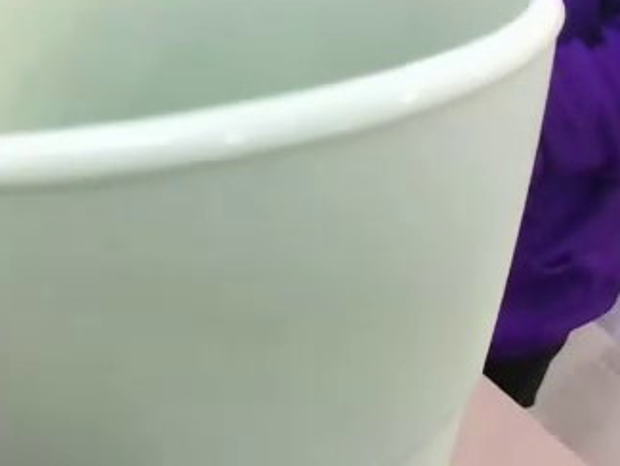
Estimate depth: pixel 71,14. (in inches)
=> 4.1 inches.
What's the straight distance from pixel 558,417 over to pixel 71,14, in inches?
=> 62.0 inches.
Estimate the distance from the camera to pixel 601,356. (in inches)
=> 64.3 inches.
What's the range from the camera to pixel 577,281, in inches?
=> 24.3 inches.
Camera-to-pixel 374,405 range, in inches?
=> 2.6 inches.
Compute the depth of pixel 558,417 in camera coordinates. (in inches)
=> 58.4 inches.
Give me the depth of pixel 239,46. (in inches)
=> 4.4 inches.
